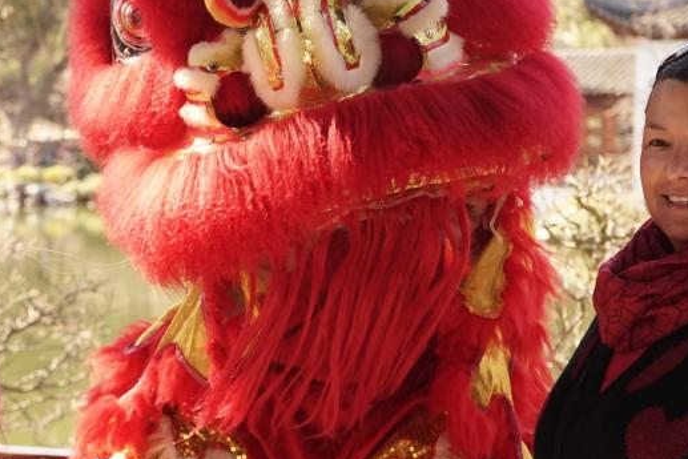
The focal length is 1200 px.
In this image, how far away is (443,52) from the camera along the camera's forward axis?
174 cm

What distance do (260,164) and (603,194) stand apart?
2400 mm

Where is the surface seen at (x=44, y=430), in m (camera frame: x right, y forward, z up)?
(-1.45, 5.75, -0.98)

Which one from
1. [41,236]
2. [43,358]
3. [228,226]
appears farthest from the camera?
[41,236]

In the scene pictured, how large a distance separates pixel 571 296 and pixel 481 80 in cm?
208

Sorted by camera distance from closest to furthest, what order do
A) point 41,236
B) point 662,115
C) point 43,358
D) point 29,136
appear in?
point 662,115 → point 43,358 → point 41,236 → point 29,136

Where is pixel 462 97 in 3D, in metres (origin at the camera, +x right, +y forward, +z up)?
(0.17, 1.70, 0.19)

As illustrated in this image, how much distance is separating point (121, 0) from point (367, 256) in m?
0.56

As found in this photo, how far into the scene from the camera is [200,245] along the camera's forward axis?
1652mm

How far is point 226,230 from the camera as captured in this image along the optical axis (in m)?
1.64

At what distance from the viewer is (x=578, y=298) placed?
12.2 ft

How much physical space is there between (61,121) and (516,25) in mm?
8490

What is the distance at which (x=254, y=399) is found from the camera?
68.8 inches

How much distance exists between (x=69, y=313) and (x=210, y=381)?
3.47 meters

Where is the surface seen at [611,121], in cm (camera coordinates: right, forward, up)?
(207, 947, 84)

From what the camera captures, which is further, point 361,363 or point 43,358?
point 43,358

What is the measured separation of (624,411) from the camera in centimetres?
135

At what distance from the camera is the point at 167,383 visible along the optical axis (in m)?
1.81

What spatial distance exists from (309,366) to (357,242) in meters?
0.19

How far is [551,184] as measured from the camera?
6.37 feet

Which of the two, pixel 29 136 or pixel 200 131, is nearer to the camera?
pixel 200 131

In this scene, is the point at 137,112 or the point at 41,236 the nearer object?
the point at 137,112

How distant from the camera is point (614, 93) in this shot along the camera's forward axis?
34.6 ft
